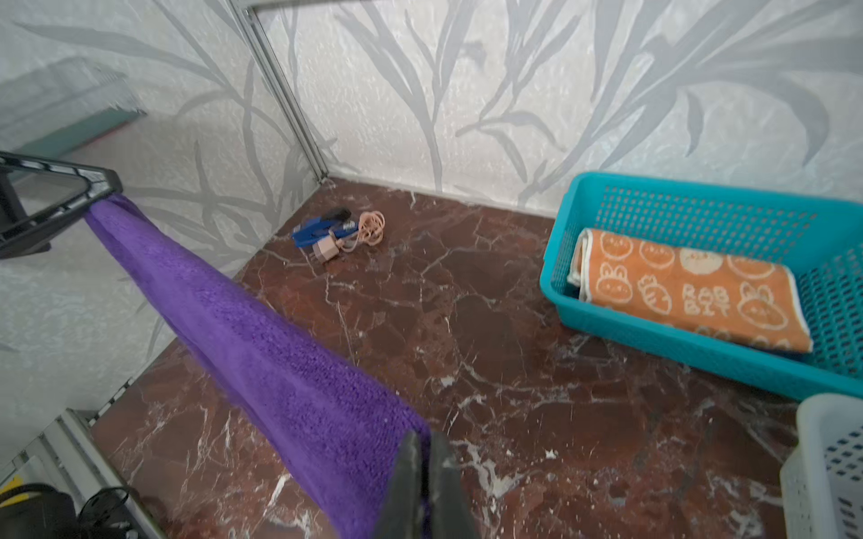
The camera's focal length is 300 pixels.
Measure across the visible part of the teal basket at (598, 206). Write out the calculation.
Actual size ≈ 24.7 cm
Edges: (697, 368), (720, 186)
Apparent size = √((720 − 697)² + (368 − 186)²) = 183 px
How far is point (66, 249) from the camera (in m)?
0.520
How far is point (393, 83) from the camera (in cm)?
61.6
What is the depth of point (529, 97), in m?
0.514
